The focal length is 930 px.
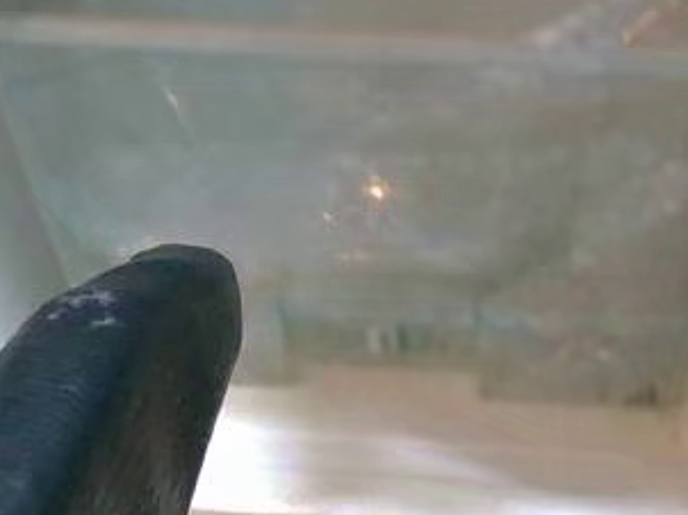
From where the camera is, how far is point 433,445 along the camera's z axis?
492mm

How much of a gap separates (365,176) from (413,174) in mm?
23

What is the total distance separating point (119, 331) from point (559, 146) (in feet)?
1.163

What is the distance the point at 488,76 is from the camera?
39.5cm

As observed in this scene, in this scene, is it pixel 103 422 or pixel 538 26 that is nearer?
pixel 103 422

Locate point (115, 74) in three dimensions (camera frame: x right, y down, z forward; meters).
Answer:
(-0.101, -0.083, 0.432)

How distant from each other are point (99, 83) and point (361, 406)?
215 mm

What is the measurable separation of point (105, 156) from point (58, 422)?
410 mm

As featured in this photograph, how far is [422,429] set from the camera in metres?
0.500

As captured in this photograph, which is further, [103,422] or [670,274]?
[670,274]

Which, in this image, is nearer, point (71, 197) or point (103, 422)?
point (103, 422)

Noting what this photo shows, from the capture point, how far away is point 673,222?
0.421 metres

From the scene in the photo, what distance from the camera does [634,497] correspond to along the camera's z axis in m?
0.454

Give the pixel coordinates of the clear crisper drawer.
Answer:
[367,172]

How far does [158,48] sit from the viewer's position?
418 mm

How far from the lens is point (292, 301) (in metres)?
0.508

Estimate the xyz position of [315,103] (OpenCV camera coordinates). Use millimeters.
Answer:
(-12, -70, 423)

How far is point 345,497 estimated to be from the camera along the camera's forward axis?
0.476 m
